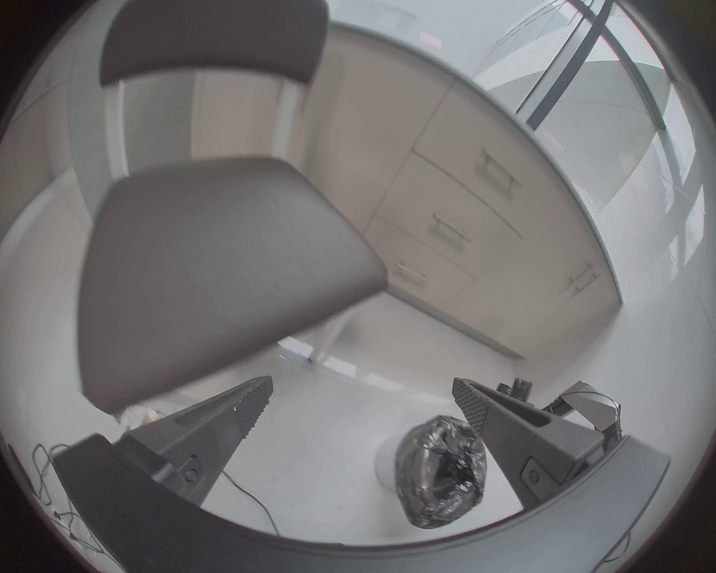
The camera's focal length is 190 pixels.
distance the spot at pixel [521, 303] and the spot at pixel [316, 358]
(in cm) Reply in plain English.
The estimated distance from the spot at pixel [316, 358] to the spot at pixel [521, 303] is 85.7 centimetres.

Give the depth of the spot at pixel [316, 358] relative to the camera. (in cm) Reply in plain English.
Relative to the camera, the spot at pixel [316, 358] sits at a depth of 56.5 centimetres.

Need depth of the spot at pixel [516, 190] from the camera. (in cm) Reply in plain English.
The distance between the lens and the spot at pixel [516, 190] is 41.6 centimetres.

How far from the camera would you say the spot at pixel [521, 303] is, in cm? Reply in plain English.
The z-distance from the camera to the spot at pixel [521, 303] is 68.0 centimetres.

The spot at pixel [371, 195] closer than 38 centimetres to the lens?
No

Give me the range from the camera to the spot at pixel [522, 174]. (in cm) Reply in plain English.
The spot at pixel [522, 174] sits 38.0 centimetres from the camera.

